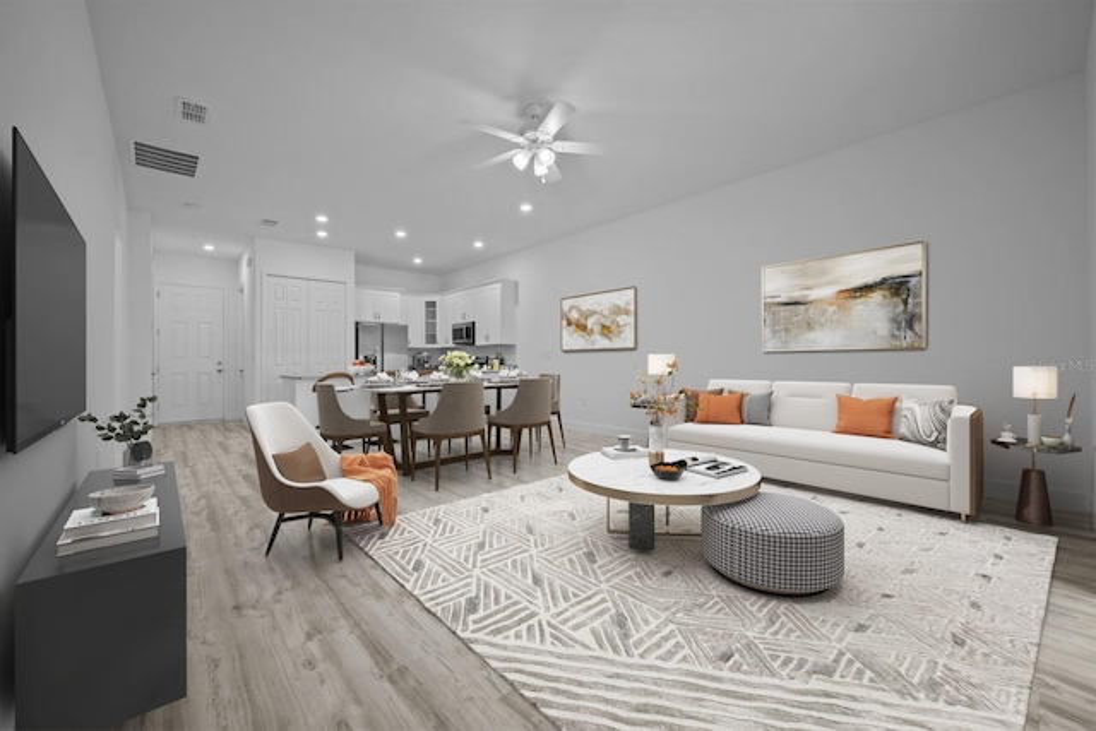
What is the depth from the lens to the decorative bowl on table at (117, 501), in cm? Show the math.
Edge pixels: (89, 498), (155, 489)
Actual size parallel to the image plane ≈ 22.1 cm
Apparent size = √((155 − 89)² + (498 − 489)²) = 67 px
Focal length ≈ 460 px
Distance = focal length × actual size / apparent size = 460 × 22.1 / 67 = 151.7 cm
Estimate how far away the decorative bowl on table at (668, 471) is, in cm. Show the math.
Edge pixels: (650, 467), (686, 464)
Actual size parallel to the image plane ≈ 19.9 cm
Apparent size = √((686 − 650)² + (467 − 464)²) = 36 px
Distance = focal length × actual size / apparent size = 460 × 19.9 / 36 = 254.3 cm
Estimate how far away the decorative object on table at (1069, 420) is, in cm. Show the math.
Edge pixels: (1072, 393), (1068, 448)
Actual size parallel to the image plane ≈ 36.2 cm
Apparent size = √((1072 − 1068)² + (448 − 393)²) = 55 px
Distance = focal length × actual size / apparent size = 460 × 36.2 / 55 = 302.8 cm
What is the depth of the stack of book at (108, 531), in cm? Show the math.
Edge pixels: (58, 538), (160, 515)
Actual size parallel to the image plane ≈ 31.8 cm
Apparent size = √((160 − 58)² + (538 − 515)²) = 105 px
Distance = focal length × actual size / apparent size = 460 × 31.8 / 105 = 139.3 cm
